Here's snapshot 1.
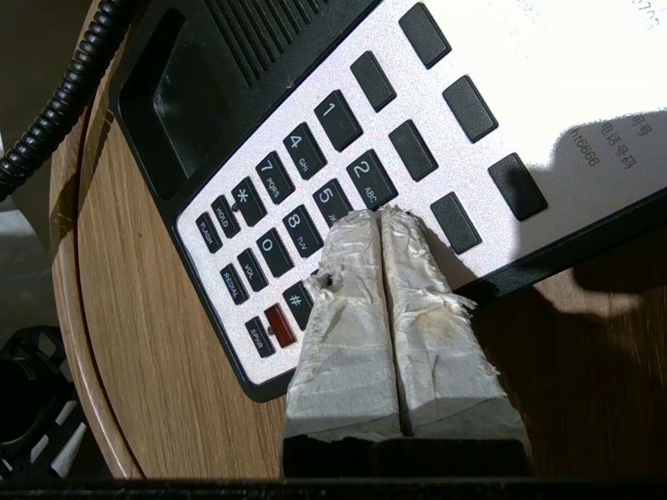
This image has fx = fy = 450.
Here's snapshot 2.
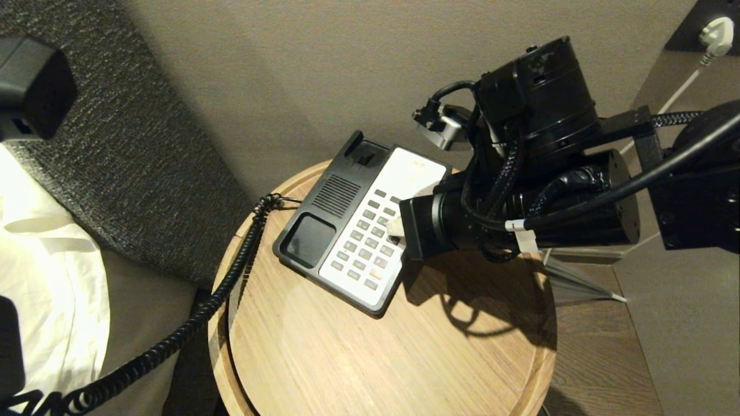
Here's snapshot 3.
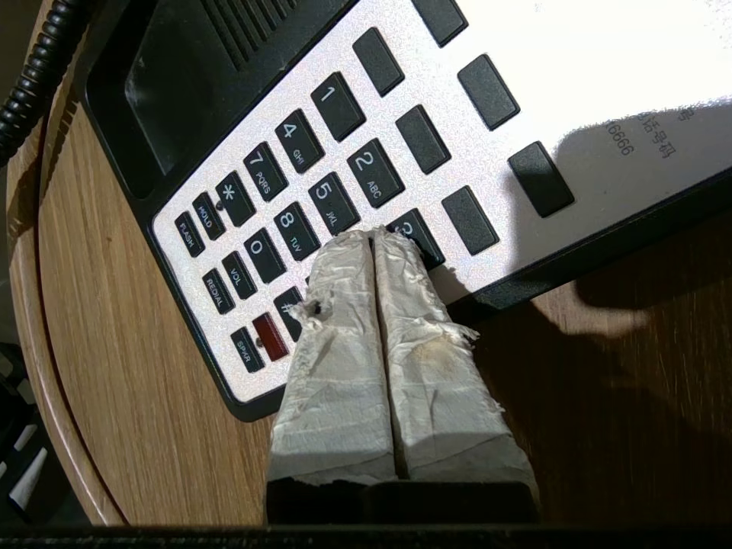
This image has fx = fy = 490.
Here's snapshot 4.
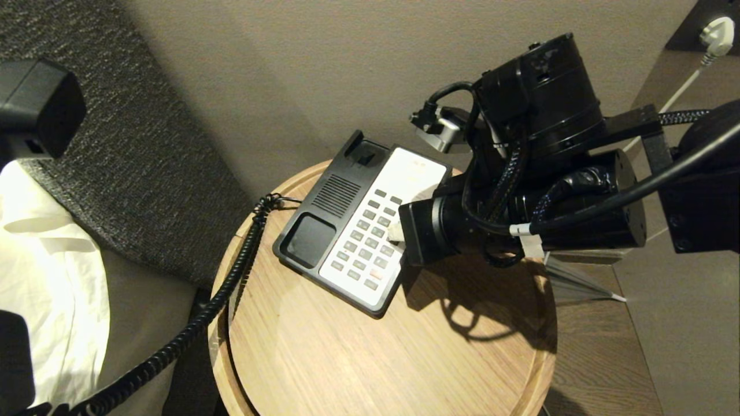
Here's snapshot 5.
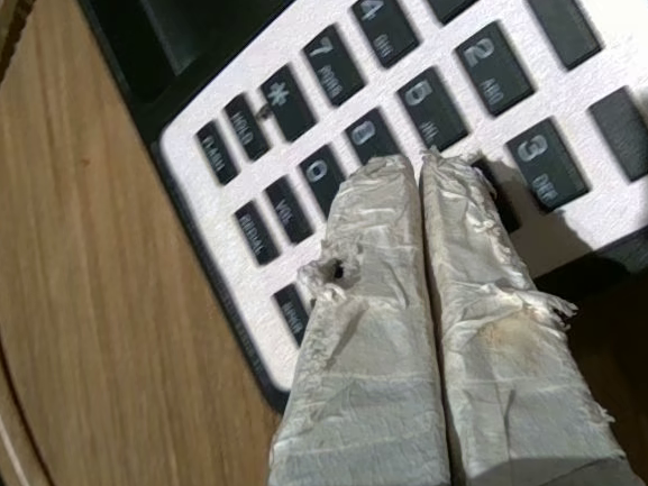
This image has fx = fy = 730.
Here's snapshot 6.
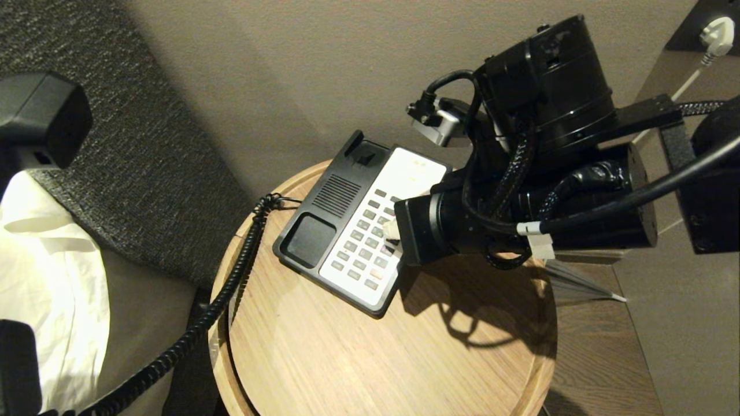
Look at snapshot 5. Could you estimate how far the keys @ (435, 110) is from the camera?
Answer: roughly 137 mm
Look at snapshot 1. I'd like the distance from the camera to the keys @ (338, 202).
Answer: roughly 132 mm
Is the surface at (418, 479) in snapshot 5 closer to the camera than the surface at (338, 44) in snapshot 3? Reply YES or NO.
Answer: YES
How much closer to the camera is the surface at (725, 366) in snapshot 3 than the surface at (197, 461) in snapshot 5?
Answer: 101 mm
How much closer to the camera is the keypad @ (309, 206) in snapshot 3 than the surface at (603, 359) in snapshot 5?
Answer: 35 mm
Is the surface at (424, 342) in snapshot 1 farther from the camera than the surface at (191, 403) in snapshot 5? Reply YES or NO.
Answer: NO
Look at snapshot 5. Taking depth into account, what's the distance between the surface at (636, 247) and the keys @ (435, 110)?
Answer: roughly 44 mm
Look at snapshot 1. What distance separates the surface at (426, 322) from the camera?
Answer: roughly 83 mm
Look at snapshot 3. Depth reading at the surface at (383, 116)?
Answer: roughly 120 mm
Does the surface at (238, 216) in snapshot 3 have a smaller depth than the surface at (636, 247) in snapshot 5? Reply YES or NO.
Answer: NO
